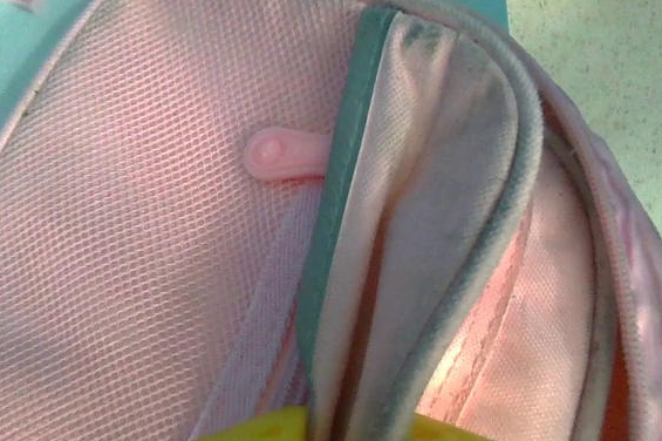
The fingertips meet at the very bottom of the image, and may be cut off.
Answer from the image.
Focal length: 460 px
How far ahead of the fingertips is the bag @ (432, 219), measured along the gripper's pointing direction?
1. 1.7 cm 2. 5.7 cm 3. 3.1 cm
1
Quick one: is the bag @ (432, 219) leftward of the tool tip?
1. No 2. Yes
1
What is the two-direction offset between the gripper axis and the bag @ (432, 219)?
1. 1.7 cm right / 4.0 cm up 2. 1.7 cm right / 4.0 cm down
1
